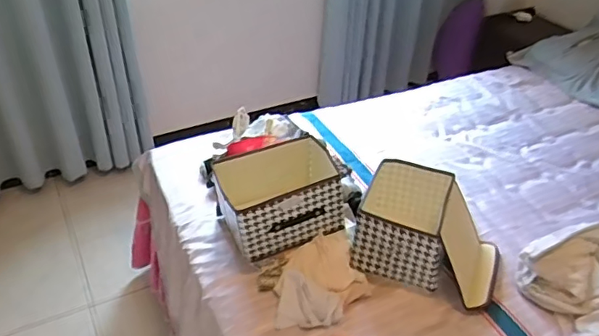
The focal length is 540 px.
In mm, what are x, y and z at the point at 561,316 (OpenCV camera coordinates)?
(567, 321, 1165)

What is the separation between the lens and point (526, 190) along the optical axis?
1.535 m

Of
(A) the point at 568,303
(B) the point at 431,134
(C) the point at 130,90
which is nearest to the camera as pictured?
(A) the point at 568,303

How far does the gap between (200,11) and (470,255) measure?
193.9 centimetres

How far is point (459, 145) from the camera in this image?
5.651 ft

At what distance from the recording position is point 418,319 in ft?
3.818

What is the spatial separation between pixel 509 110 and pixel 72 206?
1.721m

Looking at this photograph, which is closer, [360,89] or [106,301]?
[106,301]

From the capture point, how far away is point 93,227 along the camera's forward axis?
2.070 m

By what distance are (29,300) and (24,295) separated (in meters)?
0.033

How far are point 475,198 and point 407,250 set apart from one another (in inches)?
18.04

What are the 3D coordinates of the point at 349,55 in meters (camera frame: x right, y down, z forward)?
(0.247, -0.562, 2.681)

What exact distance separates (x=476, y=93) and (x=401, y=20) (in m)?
0.899

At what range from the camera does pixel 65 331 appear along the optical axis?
167.8 centimetres

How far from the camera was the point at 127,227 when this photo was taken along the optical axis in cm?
202.9

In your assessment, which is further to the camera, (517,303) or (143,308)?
(143,308)

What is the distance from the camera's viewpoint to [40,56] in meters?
2.012

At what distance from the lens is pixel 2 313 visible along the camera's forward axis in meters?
1.727

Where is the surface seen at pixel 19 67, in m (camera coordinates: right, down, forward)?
(-1.041, -0.373, 2.000)

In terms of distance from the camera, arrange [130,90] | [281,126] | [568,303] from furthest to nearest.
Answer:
[130,90]
[281,126]
[568,303]

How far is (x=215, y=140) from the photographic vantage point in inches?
65.84

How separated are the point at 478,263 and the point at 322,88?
5.586 ft

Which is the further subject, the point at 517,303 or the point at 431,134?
the point at 431,134
